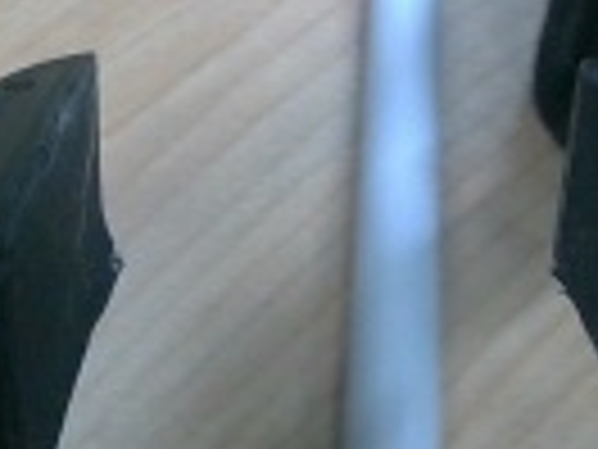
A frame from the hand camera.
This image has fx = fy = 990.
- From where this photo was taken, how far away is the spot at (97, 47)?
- 17.0 centimetres
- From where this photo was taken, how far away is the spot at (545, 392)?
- 15.0 centimetres
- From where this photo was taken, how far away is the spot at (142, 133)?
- 16.4 centimetres
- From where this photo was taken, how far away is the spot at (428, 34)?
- 16.5 centimetres
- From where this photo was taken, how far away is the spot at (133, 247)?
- 15.7 centimetres
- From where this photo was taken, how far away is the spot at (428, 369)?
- 14.3 centimetres
